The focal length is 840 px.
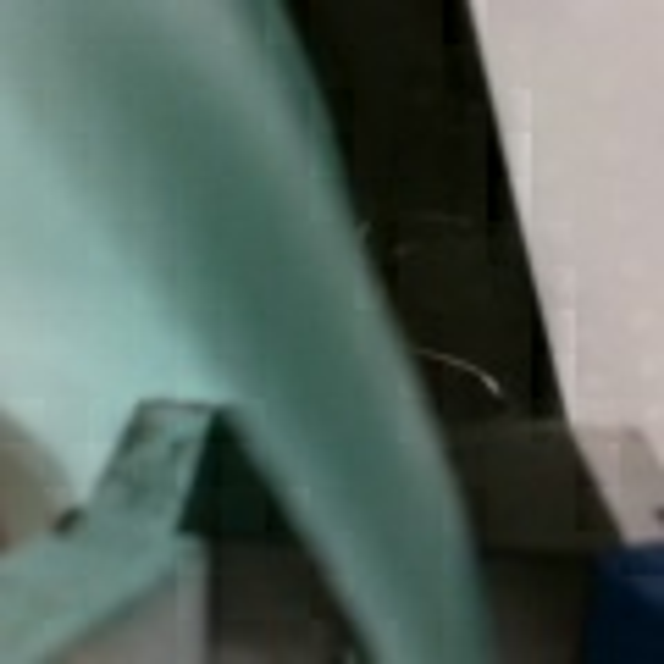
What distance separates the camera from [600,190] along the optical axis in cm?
8.5

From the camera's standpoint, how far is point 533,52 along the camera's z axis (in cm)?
7.9

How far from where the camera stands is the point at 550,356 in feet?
0.31

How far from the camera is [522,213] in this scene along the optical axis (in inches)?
3.44

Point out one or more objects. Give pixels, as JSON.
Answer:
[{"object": "bowl", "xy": [179, 279]}]

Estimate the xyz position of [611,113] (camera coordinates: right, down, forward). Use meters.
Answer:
(0.024, -0.024, 0.081)

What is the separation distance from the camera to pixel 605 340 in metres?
0.09

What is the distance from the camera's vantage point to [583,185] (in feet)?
0.28

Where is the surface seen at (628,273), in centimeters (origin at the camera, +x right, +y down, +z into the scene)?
(2.9, -0.9, 8.9)

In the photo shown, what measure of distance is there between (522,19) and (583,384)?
0.133 feet

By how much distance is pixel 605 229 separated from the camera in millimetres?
87

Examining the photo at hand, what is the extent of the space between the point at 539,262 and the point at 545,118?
15 millimetres

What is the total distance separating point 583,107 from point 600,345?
0.03m

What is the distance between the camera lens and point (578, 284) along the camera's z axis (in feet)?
0.30
